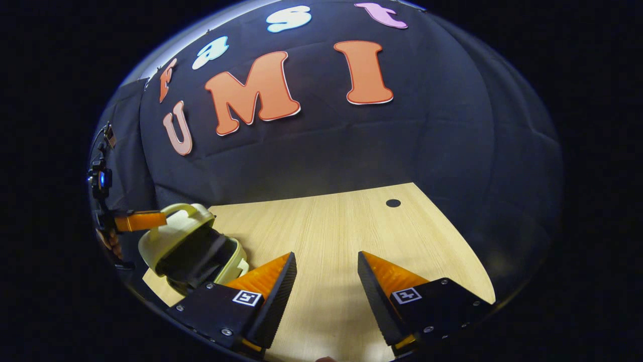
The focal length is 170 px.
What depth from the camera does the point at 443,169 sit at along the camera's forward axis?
532mm

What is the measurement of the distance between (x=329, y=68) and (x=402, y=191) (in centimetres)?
55.8

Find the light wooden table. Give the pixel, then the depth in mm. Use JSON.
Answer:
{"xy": [351, 226], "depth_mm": 463}

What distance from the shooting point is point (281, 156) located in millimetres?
564

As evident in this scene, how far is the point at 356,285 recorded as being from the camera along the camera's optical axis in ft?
0.91

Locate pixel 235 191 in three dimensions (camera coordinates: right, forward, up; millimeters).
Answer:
(-414, 678, -30)

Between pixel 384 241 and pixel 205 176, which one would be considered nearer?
pixel 384 241

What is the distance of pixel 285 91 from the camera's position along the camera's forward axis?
423 millimetres

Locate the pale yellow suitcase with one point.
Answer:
(176, 236)

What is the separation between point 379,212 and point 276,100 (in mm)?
532

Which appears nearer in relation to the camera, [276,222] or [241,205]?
[276,222]

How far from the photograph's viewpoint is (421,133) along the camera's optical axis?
0.47m

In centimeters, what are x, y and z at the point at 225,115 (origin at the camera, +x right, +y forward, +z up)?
(-36.7, 46.6, 29.7)

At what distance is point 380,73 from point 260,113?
421 millimetres

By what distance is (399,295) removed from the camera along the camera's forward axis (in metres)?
0.06

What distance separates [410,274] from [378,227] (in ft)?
1.18

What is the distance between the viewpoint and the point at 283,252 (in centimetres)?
40.5

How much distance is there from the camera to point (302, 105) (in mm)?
451

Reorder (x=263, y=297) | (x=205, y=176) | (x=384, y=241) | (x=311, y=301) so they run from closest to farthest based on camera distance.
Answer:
(x=263, y=297)
(x=311, y=301)
(x=384, y=241)
(x=205, y=176)
